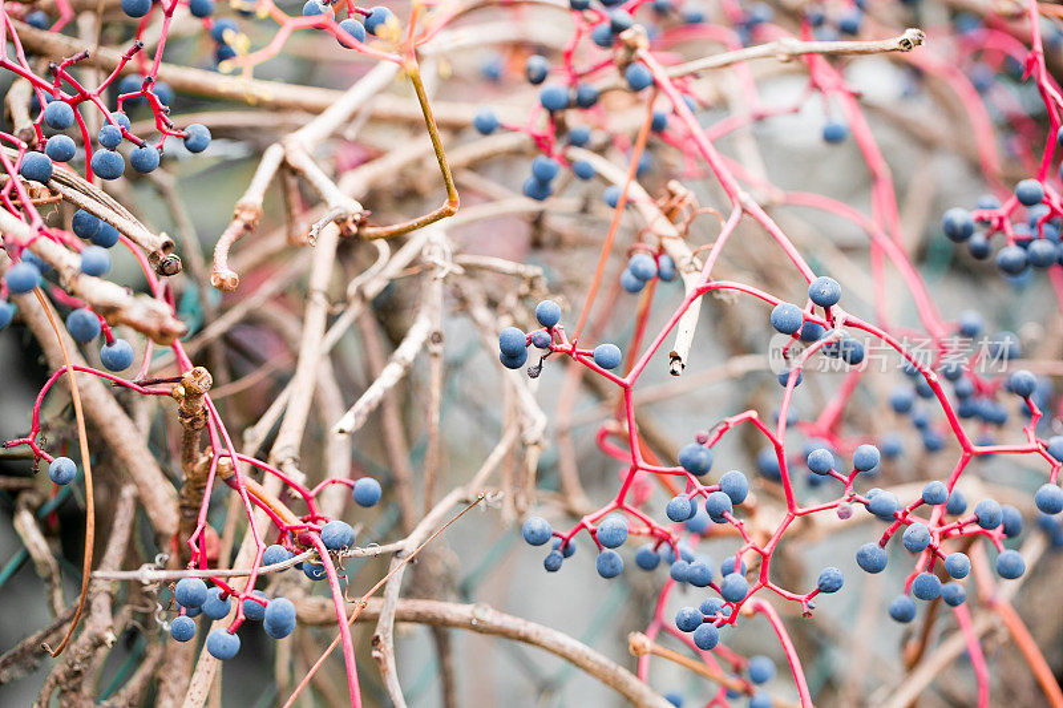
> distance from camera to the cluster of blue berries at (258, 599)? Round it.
0.36m
